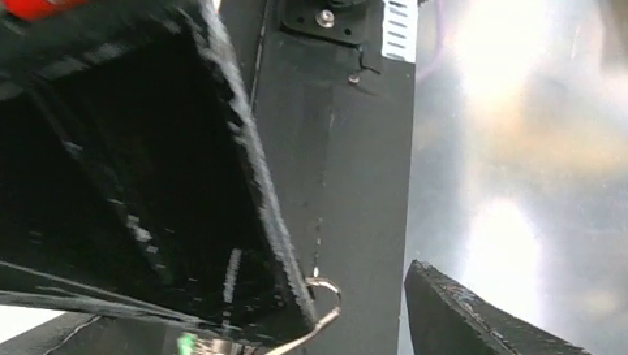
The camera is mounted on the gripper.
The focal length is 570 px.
Q: Distance between pixel (305,72) and pixel (190,85) please
Give it in centimetres. Reply in plain English.
A: Pixel (305,72) and pixel (190,85) sit about 38 centimetres from each other.
Q: Distance between pixel (317,204) and pixel (24,202) please
Give it in centimetres. Reply in plain English.
A: Pixel (317,204) and pixel (24,202) sit about 33 centimetres from each other.
Q: Distance between pixel (482,12) and pixel (180,170) please
Give it in centimetres. Reply in plain English.
A: Pixel (482,12) and pixel (180,170) sit about 48 centimetres from each other.
